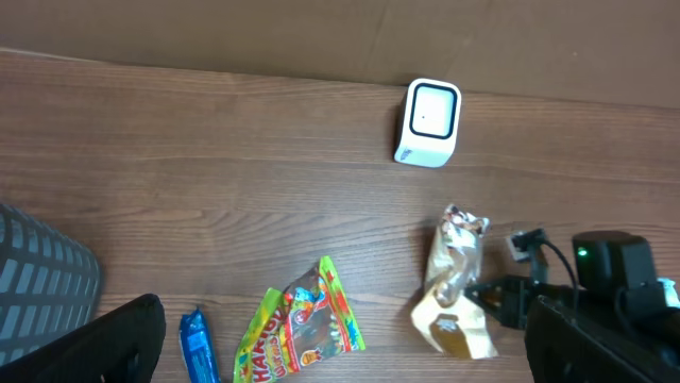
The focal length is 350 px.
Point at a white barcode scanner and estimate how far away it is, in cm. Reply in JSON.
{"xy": [428, 122], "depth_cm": 55.0}
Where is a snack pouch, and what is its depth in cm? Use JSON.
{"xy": [303, 329], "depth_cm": 44.4}
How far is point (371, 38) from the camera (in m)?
0.550
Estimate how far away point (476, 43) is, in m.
0.558
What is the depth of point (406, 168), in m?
0.597
